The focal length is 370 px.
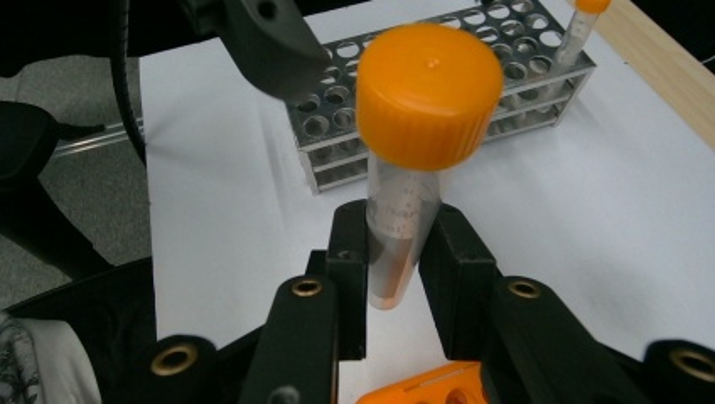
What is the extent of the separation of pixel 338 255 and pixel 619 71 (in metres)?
0.439

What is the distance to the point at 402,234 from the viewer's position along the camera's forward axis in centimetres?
7.3

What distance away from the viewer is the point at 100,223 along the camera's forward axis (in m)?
1.110

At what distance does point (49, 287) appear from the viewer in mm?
1036

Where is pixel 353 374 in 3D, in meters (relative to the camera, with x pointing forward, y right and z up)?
(0.260, -0.002, -0.122)

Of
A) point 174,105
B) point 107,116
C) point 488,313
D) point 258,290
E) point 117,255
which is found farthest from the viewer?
point 107,116

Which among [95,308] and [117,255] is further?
[117,255]

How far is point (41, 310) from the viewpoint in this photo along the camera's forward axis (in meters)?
0.457

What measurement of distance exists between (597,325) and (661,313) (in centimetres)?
4.9

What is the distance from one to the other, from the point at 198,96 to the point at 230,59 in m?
0.061

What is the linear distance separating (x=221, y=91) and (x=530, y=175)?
32.4 centimetres

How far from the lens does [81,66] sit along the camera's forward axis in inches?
57.09

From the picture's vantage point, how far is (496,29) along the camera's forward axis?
12.29 inches

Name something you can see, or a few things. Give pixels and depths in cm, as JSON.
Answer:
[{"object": "orange-capped tube", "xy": [408, 160], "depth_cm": 4.6}]

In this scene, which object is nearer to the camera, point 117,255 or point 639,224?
point 639,224

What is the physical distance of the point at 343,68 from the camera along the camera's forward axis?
0.299 metres

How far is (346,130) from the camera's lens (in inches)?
10.63

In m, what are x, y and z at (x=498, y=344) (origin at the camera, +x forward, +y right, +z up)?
(0.069, 0.027, -0.027)
